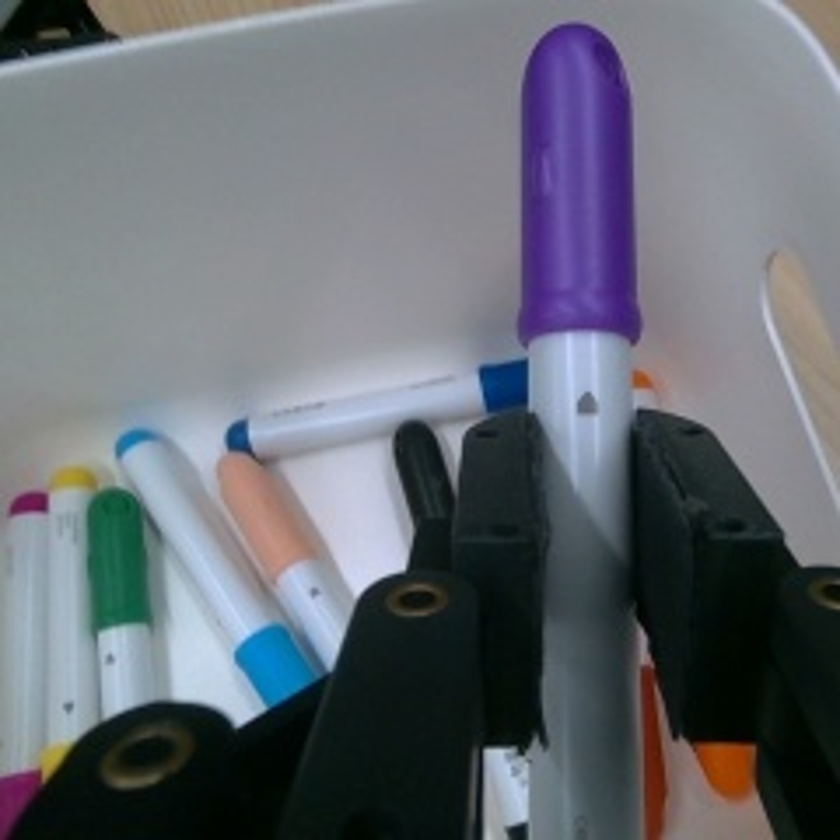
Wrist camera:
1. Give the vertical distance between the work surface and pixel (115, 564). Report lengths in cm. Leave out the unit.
1.8
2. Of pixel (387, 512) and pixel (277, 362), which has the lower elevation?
pixel (387, 512)
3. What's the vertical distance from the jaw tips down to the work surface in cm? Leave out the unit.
14.3
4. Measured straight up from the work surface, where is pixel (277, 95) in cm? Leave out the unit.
12.4
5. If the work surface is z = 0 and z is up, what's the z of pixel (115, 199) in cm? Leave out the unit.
10.4
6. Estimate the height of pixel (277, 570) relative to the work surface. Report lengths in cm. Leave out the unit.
1.6
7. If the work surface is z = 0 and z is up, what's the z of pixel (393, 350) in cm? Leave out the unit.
1.8
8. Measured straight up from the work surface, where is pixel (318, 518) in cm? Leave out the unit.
0.0
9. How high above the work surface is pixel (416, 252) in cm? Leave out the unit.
6.2
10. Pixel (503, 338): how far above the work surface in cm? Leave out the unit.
1.5
